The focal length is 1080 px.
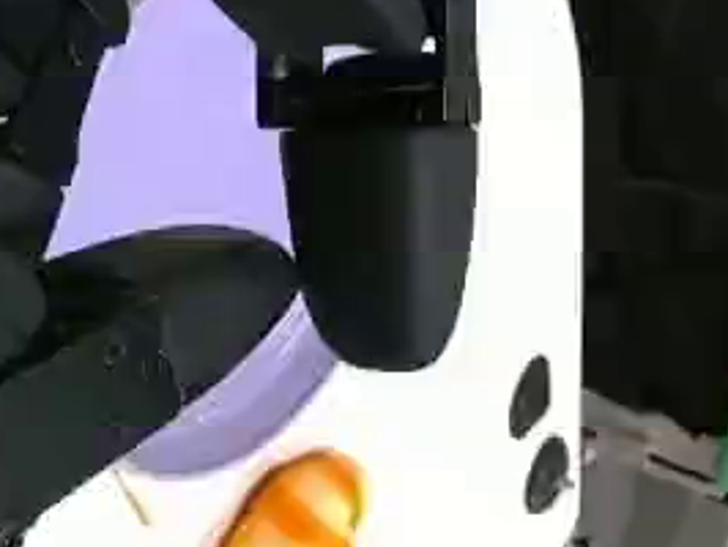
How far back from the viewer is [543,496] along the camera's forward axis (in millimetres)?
782

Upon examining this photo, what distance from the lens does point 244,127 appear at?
0.404 meters

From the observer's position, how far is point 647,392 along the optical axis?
113.6 cm

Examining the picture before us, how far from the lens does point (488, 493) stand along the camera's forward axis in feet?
2.304

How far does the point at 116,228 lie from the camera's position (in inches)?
14.24

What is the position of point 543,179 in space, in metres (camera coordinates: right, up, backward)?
(0.109, 0.059, -0.664)

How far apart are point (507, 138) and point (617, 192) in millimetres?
477

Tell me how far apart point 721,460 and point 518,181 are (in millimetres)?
592

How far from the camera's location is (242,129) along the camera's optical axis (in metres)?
0.404

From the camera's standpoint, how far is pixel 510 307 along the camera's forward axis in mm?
666

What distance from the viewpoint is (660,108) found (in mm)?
990

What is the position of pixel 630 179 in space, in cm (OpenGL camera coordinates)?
(25.5, 9.2, -104.1)

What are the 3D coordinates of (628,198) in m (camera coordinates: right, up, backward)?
(0.255, 0.075, -1.053)

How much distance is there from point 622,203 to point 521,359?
1.343ft

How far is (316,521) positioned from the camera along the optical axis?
0.466 metres
